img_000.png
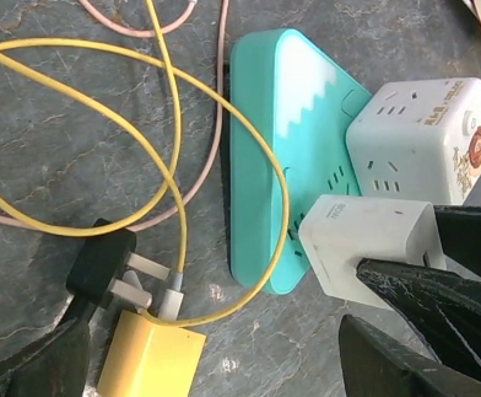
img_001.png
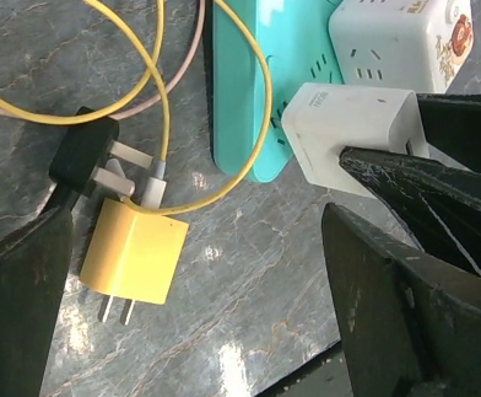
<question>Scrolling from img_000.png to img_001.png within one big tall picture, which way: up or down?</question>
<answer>down</answer>
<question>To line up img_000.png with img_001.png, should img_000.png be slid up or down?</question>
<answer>up</answer>
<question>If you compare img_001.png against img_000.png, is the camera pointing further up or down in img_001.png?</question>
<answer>down</answer>
